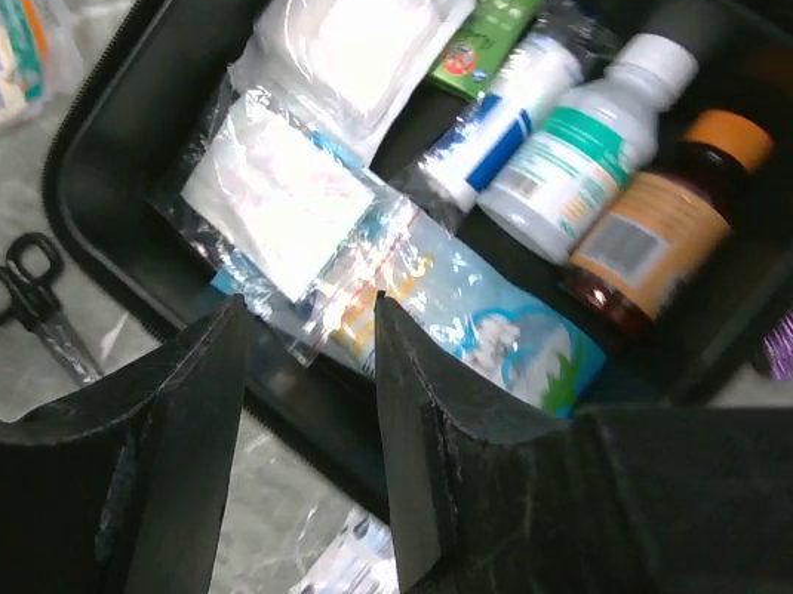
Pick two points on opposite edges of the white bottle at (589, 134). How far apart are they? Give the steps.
True size ≈ 4.0 cm
Edges: (558, 108), (634, 172)
Apparent size = √((634 − 558)² + (172 − 108)²) = 99 px
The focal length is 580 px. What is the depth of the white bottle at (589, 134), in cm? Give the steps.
Distance = focal length × true size / apparent size = 580 × 4.0 / 99 = 23.4 cm
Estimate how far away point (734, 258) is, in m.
0.220
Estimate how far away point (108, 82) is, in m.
0.238
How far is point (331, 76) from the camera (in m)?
0.279
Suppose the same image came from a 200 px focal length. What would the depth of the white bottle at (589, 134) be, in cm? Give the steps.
Distance = focal length × true size / apparent size = 200 × 4.0 / 99 = 8.1 cm
